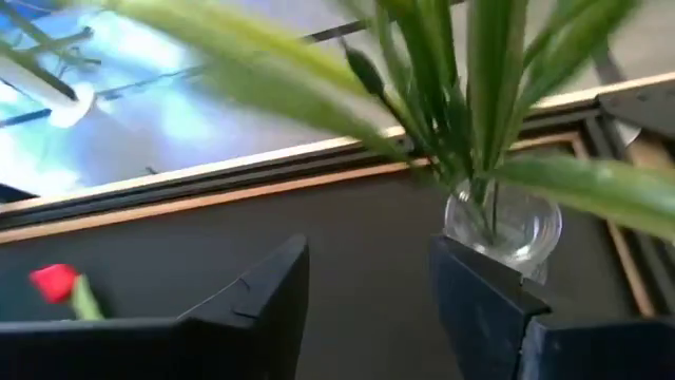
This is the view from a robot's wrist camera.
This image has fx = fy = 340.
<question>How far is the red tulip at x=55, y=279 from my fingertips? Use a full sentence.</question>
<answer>Right now, the red tulip at x=55, y=279 is 42 centimetres from the gripper tips.</answer>
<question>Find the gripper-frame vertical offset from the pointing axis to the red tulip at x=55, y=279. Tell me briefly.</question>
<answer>Go 16 centimetres down.</answer>
